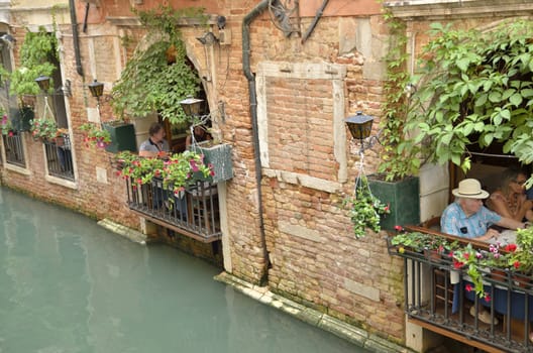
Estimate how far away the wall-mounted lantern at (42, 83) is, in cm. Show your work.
Edge pixels: (44, 75), (44, 93)
Physical size ≈ 27.7 cm
Size in pixels = 93 - 75 = 18 px
Focal length ≈ 680 px
Depth = focal length · physical size / size in pixels = 680 · 27.7 / 18 = 1046.4 cm
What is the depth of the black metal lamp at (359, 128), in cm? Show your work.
Edge pixels: (356, 113), (368, 137)
Physical size ≈ 23.0 cm
Size in pixels = √((368 - 356)² + (137 - 113)²) = 27 px
Depth = focal length · physical size / size in pixels = 680 · 23.0 / 27 = 579.3 cm
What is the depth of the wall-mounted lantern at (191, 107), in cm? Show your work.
Edge pixels: (180, 101), (204, 101)
Physical size ≈ 27.1 cm
Size in pixels = 204 - 180 = 24 px
Depth = focal length · physical size / size in pixels = 680 · 27.1 / 24 = 767.8 cm
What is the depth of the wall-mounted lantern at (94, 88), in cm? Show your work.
Edge pixels: (96, 79), (96, 99)
Physical size ≈ 27.9 cm
Size in pixels = 99 - 79 = 20 px
Depth = focal length · physical size / size in pixels = 680 · 27.9 / 20 = 948.6 cm
